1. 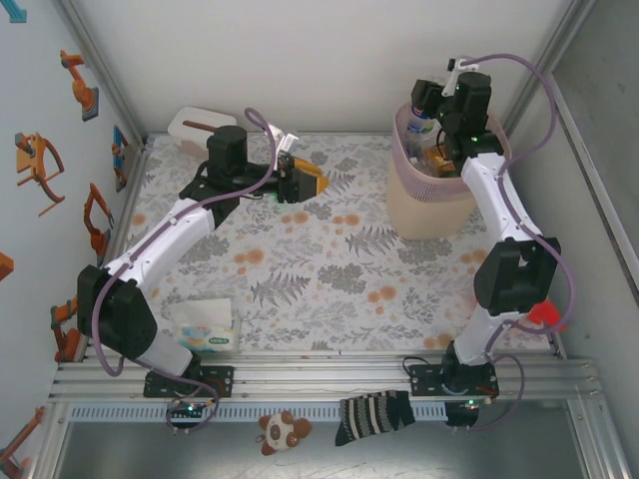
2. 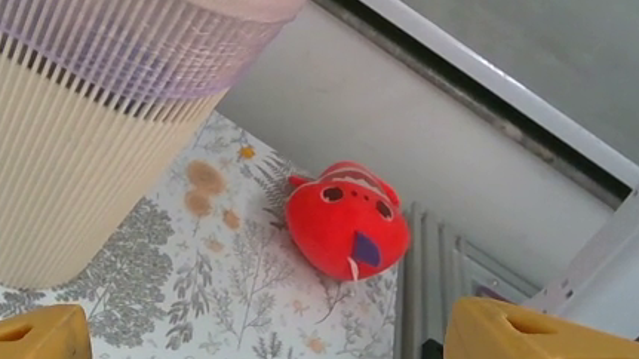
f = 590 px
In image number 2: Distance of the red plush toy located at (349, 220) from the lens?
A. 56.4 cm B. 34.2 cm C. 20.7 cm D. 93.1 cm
A
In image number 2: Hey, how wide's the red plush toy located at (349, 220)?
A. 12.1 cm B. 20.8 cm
A
